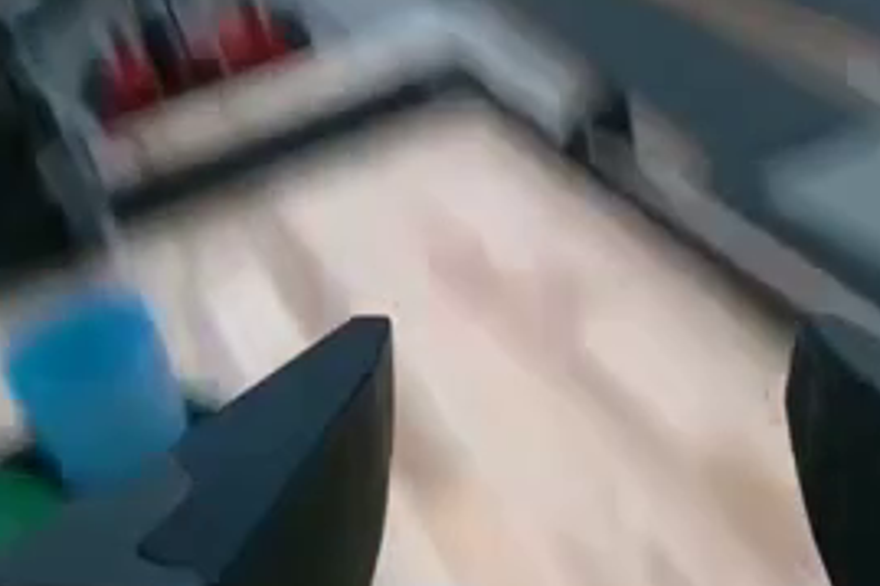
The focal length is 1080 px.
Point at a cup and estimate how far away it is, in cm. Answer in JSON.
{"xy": [106, 342], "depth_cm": 55.1}
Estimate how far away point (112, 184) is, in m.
0.843
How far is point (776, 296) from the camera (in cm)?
60.4
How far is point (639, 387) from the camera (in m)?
0.580
